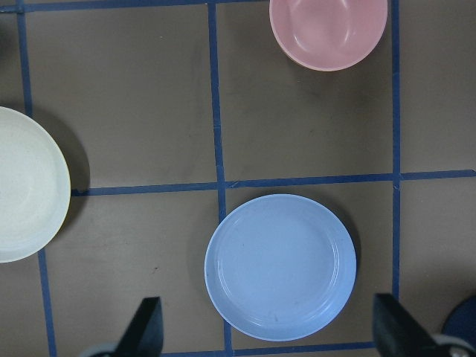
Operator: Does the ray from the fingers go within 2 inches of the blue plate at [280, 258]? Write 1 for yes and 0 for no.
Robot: 0
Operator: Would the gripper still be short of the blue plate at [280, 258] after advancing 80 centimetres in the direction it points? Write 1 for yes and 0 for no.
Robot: 0
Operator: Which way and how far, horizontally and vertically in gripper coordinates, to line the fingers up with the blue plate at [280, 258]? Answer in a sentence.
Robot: The in-plane displacement from the gripper axis to the blue plate at [280, 258] amounts to 4.3 centimetres to the right and 8.2 centimetres down.
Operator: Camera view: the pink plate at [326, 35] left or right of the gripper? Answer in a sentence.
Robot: Measured against the claw, the pink plate at [326, 35] lies right.
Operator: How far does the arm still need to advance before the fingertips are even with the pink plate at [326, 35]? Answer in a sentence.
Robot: The remaining forward travel before the fingers are even with the pink plate at [326, 35] is 30.6 centimetres.
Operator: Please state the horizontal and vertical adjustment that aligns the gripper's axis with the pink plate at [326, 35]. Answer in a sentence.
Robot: The alignment correction needed for the pink plate at [326, 35] in the gripper's own frame is 9.9 centimetres to the right and 21.7 centimetres up.
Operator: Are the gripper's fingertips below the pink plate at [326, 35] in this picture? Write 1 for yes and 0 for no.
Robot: 1.
